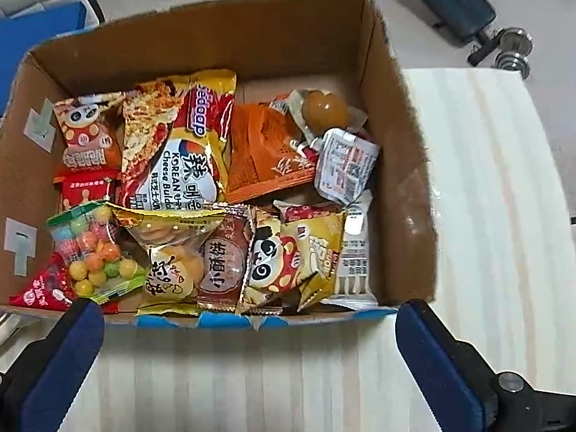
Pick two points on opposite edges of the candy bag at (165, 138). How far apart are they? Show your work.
Physical span ≈ 9.5 cm
Opposite edges: (124, 137), (226, 141)
Span in the image = √((226 − 124)² + (141 − 137)²) = 102 px
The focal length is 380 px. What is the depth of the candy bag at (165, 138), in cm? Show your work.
Depth = focal length × physical span / span in the image = 380 × 9.5 / 102 = 35.4 cm
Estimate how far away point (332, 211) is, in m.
0.30
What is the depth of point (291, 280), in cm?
24.2
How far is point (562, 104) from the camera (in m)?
1.06
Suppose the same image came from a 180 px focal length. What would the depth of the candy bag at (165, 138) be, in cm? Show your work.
Depth = focal length × physical span / span in the image = 180 × 9.5 / 102 = 16.8 cm
